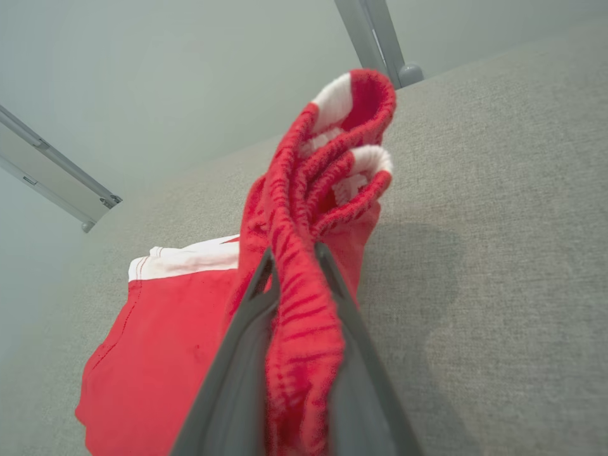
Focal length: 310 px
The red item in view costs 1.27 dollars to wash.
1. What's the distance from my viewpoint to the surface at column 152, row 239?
That's 384 millimeters.
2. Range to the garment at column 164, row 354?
The garment at column 164, row 354 sits about 221 millimeters away.
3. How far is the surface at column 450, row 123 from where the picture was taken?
It's roughly 238 millimeters from the lens.
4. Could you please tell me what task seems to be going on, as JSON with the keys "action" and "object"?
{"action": "gripping or lifting", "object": "red and white garment"}
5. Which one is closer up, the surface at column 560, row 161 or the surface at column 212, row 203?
The surface at column 560, row 161 is closer to the camera.
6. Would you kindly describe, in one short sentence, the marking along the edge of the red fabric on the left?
It has a white band along its top edge.
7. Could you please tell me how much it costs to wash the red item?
1.27 dollars
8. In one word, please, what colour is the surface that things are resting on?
Grey
